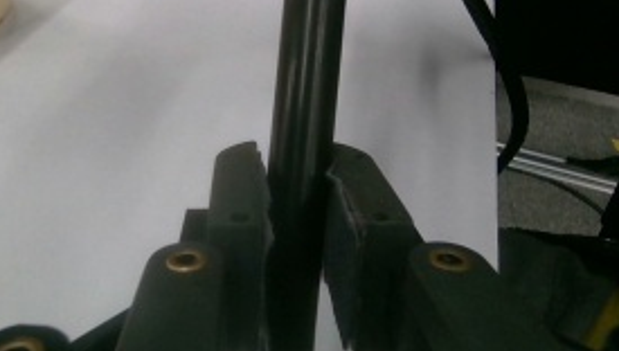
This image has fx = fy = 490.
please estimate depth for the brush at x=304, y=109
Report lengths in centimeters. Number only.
9.0

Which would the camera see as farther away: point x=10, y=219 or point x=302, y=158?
point x=10, y=219

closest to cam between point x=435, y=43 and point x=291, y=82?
point x=291, y=82

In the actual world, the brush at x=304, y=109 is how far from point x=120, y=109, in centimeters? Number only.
18.6

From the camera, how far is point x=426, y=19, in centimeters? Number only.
36.7

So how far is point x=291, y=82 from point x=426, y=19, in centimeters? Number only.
30.6

